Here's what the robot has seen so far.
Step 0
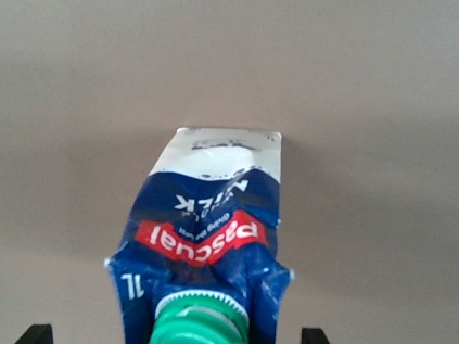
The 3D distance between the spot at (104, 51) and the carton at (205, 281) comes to 21.2 centimetres.
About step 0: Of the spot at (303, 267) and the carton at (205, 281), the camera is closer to the carton at (205, 281).
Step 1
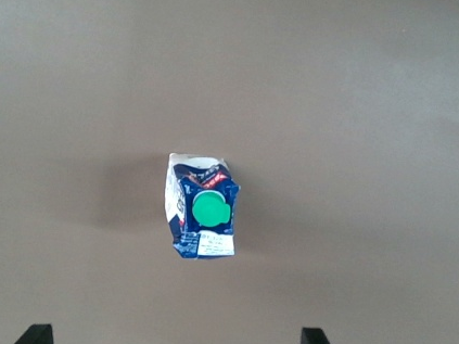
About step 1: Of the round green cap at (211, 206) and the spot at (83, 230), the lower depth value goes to the round green cap at (211, 206).
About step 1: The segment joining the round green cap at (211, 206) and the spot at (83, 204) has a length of 25.8 centimetres.
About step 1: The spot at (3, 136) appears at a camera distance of 54.2 centimetres.
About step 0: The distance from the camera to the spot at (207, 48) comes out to 28.6 centimetres.
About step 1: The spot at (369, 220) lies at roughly 63.2 centimetres from the camera.
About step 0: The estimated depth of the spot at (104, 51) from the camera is 29.1 centimetres.
